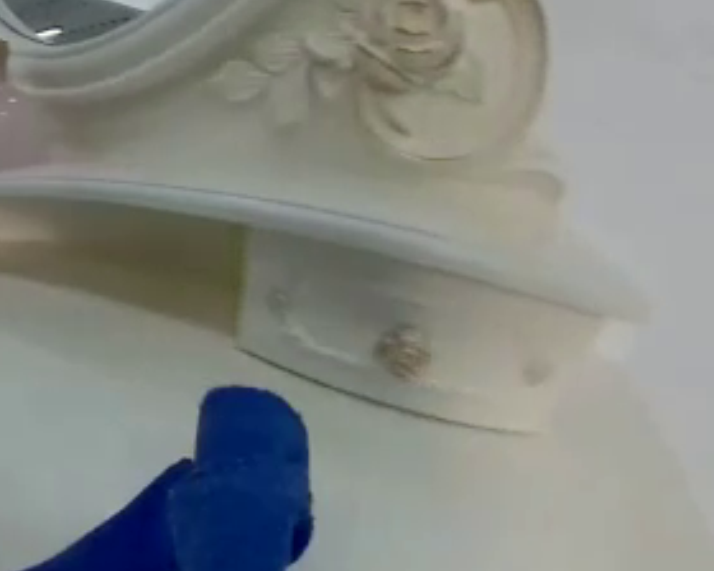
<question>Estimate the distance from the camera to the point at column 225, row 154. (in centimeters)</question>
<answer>27.8</answer>
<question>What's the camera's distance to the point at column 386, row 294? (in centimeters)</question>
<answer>17.1</answer>
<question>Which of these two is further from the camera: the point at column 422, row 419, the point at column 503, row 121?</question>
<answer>point at column 503, row 121</answer>
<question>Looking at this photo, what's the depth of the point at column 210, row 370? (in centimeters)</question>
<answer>19.1</answer>
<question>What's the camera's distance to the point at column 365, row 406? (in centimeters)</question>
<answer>19.3</answer>
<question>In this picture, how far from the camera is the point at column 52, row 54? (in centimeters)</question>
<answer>24.5</answer>
